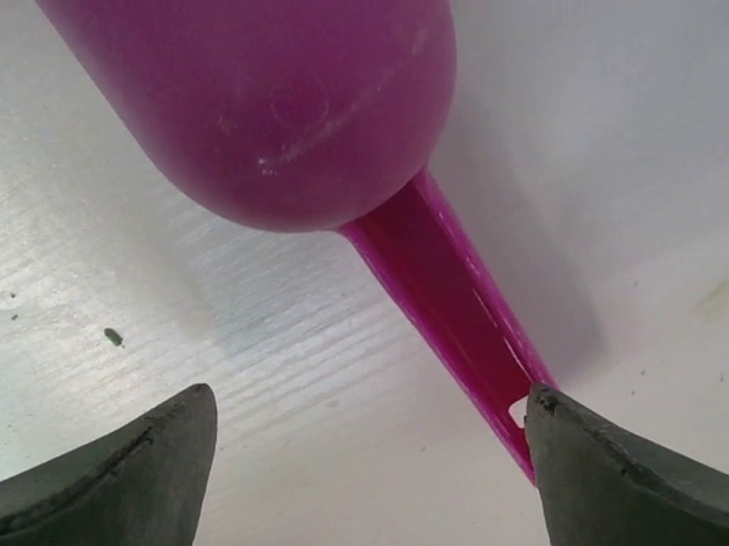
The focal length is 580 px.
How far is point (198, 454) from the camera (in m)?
0.134
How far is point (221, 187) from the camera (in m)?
0.091
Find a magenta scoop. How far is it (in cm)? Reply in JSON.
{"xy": [271, 95], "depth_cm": 8.1}
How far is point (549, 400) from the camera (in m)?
0.131
